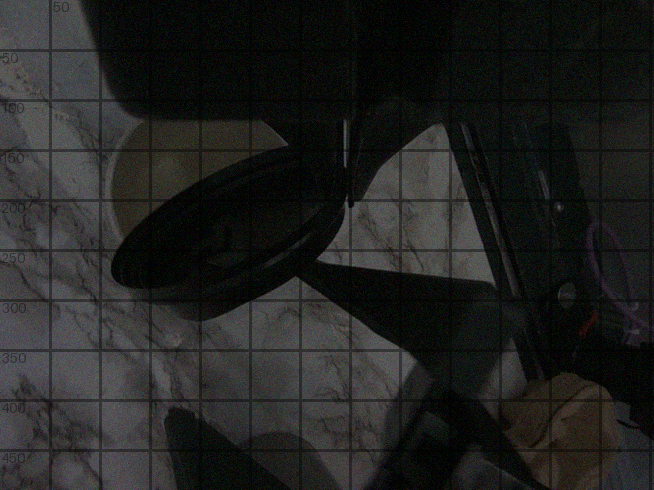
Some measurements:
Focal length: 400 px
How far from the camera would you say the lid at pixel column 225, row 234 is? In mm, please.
176 millimetres

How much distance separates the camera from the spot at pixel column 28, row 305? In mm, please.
247 millimetres

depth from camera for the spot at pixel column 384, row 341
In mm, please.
362 millimetres

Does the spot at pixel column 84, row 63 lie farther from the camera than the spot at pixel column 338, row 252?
nope

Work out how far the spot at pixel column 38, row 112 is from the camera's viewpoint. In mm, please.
242 millimetres

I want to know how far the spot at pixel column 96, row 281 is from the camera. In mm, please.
262 millimetres

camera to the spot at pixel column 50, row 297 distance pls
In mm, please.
252 millimetres

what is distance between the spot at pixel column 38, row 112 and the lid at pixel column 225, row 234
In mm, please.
165 millimetres

